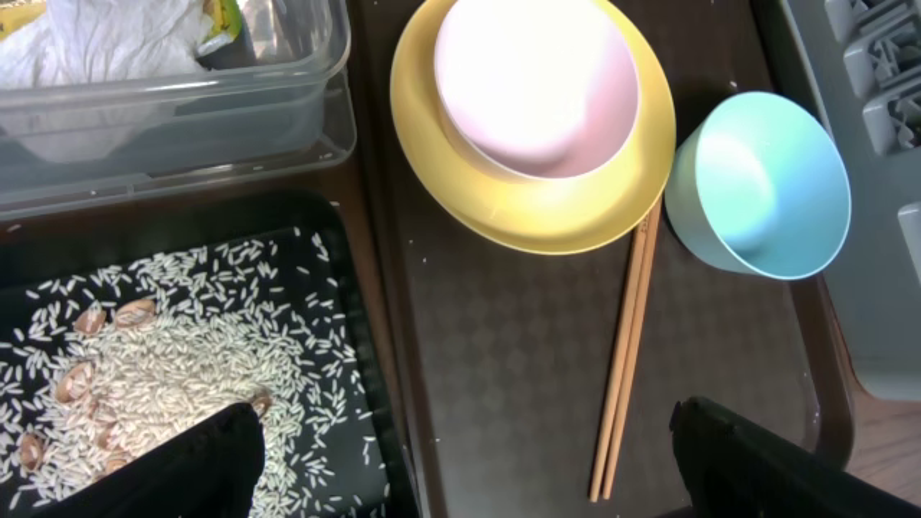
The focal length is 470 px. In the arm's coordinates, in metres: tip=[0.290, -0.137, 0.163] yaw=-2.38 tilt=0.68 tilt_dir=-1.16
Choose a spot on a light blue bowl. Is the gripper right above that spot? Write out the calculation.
Light blue bowl: at (756, 189)
Going straight down, the gripper lands at: (379, 374)
Error right in the picture ≈ 0.260 m
Error up in the picture ≈ 0.126 m
Picture right, in the arm's axes = (cos(yaw), sin(yaw)) = (cos(-2.38), sin(-2.38)) = (-0.724, -0.690)
Picture up, in the arm's axes = (-sin(yaw), cos(yaw)) = (0.690, -0.724)
Move = error right * picture right + error up * picture up = 0.260 * (-0.724, -0.690) + 0.126 * (0.690, -0.724) = (-0.101, -0.271) m
Goal = tip + move = (0.290, -0.137) + (-0.101, -0.271) = (0.189, -0.408) m
Distance to move = sqrt((-0.101)^2 + (-0.271)^2) = 0.289 m
Lined up (within 0.02 m)? 0.289 >= 0.02, so no
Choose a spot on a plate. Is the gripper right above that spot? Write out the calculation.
Plate: at (561, 216)
Going straight down, the gripper lands at: (379, 374)
Error right in the picture ≈ 0.109 m
Error up in the picture ≈ 0.096 m
Picture right, in the arm's axes = (cos(yaw), sin(yaw)) = (cos(-2.38), sin(-2.38)) = (-0.724, -0.690)
Picture up, in the arm's axes = (-sin(yaw), cos(yaw)) = (0.690, -0.724)
Move = error right * picture right + error up * picture up = 0.109 * (-0.724, -0.690) + 0.096 * (0.690, -0.724) = (-0.013, -0.145) m
Goal = tip + move = (0.290, -0.137) + (-0.013, -0.145) = (0.277, -0.282) m
Distance to move = sqrt((-0.013)^2 + (-0.145)^2) = 0.146 m
Lined up (within 0.02 m)? 0.146 >= 0.02, so no
